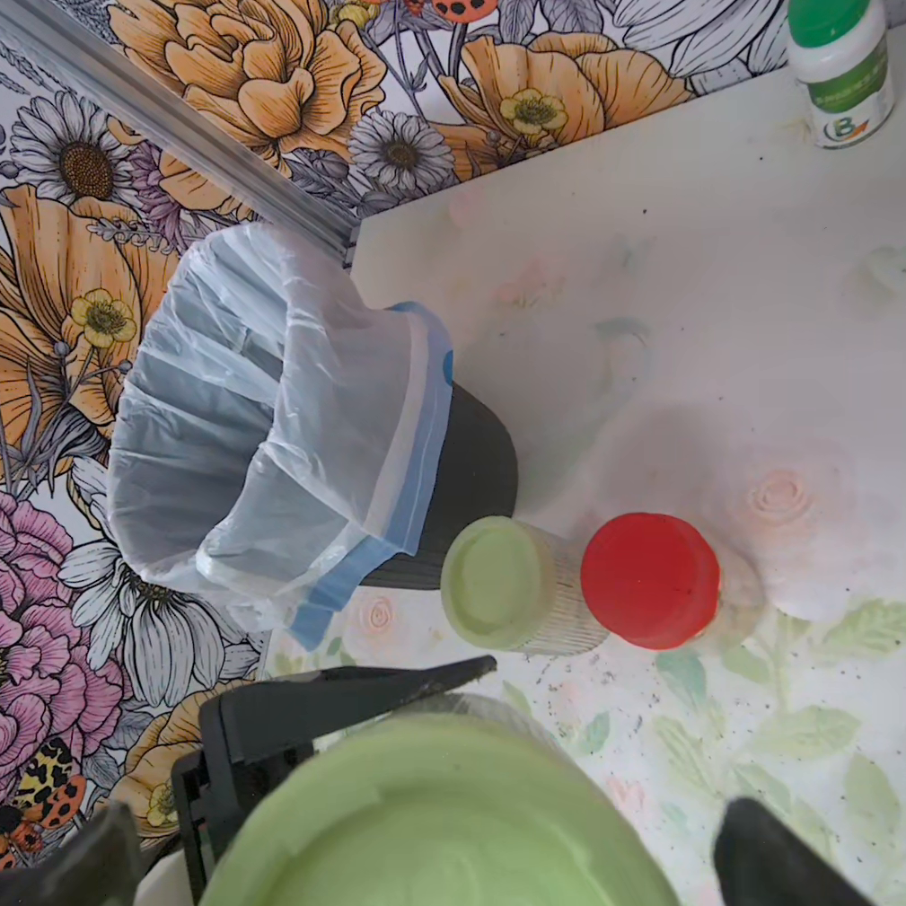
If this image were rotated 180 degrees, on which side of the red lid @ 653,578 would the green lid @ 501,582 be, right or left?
right

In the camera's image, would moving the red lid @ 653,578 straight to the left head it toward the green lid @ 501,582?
yes

